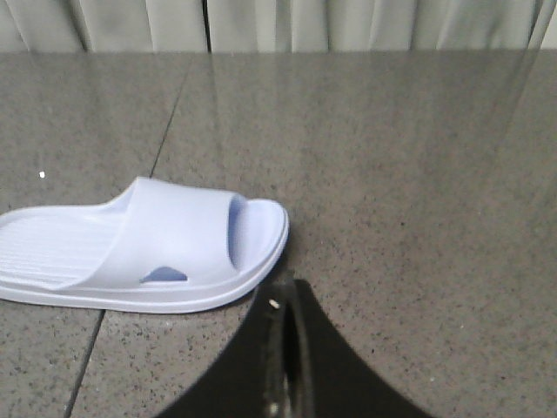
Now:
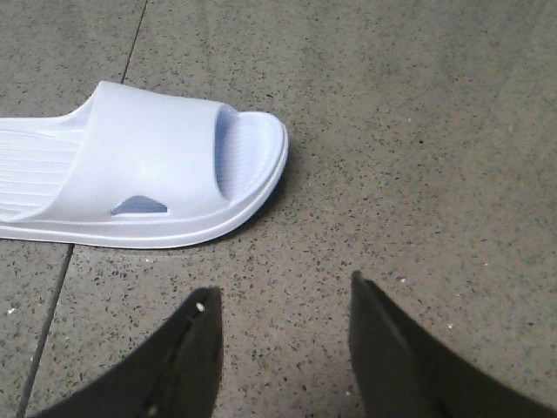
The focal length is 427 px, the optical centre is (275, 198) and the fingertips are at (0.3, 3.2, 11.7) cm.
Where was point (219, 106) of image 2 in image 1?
[232, 195]
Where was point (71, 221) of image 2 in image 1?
[106, 289]
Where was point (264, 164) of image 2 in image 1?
[268, 241]
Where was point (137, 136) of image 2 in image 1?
[166, 219]
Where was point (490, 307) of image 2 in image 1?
[466, 363]
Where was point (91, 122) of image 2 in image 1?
[130, 209]
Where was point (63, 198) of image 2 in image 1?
[102, 269]
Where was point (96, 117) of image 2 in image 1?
[134, 206]
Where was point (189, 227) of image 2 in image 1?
[204, 294]
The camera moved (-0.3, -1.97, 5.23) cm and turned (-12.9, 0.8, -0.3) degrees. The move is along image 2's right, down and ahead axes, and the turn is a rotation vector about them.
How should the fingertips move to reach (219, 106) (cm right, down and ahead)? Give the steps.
Match in image 1: (232, 195)
Lens distortion: small, but the shift is too small to rely on once the turn is undone
Estimated depth ≈ 28.5 cm
Right of the camera = (x - centre x) · depth / focal length = (219 - 275) · 28.5 / 427 = -3.7 cm
Down from the camera = (y - centre y) · depth / focal length = (106 - 198) · 28.5 / 427 = -6.1 cm
Offset = (right, down, depth) - fingertips = (-3.7, -6.1, 28.5) - (0.3, 3.2, 11.7) = (-4.0, -9.3, 16.8) cm
If I closed now, would that point be between the fingertips? no
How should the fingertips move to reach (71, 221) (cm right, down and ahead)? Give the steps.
Match in image 1: (106, 289)
Lens distortion: small
Without the rotation = (106, 289) rotated by (12.9, -0.8, 0.3) degrees = (103, 191)
Shift in x = 103 - 71 = 32 px
Pixels from centre = 103 - 275 = -172 px
Depth = (focal length · move right - pixels from centre · move ahead) / shift = (427 · (-0.3) - (-172) · 5.23) / 32 = (-128.1 - (-899.56)) / 32 = 771.46 / 32 = 24.1 cm
Right of the camera = (x - centre x) · depth / focal length = (71 - 275) · 24.1 / 427 = -11.5 cm
Down from the camera = (y - centre y) · depth / focal length = (221 - 198) · 24.1 / 427 = 1.3 cm
Offset = (right, down, depth) - fingertips = (-11.5, 1.3, 24.1) - (0.3, 3.2, 11.7) = (-11.8, -1.9, 12.4) cm
If I closed now, would that point be between the fingertips? no
